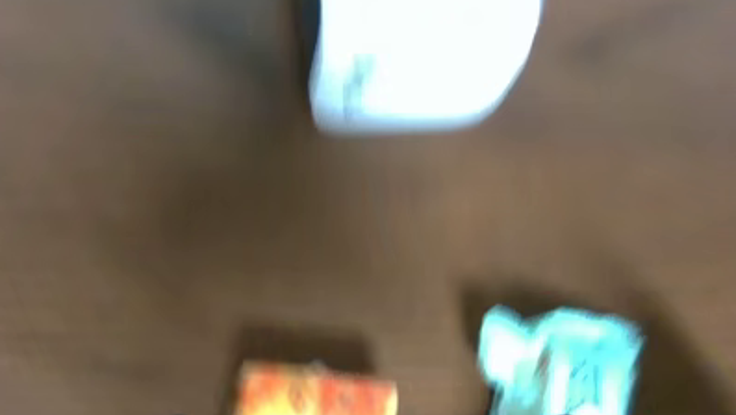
> How far away does pixel (594, 338) sit from the point where this was shot?
That's 0.231 metres.
> With pixel (319, 36) as zero, what's the depth of pixel (618, 6)?
That's about 0.121 metres.
> How far would I have to move to get from pixel (594, 338) to pixel (319, 36) in a straight line?
0.153 metres
> Pixel (456, 401) is how far from the camera?
Depth: 0.237 metres.
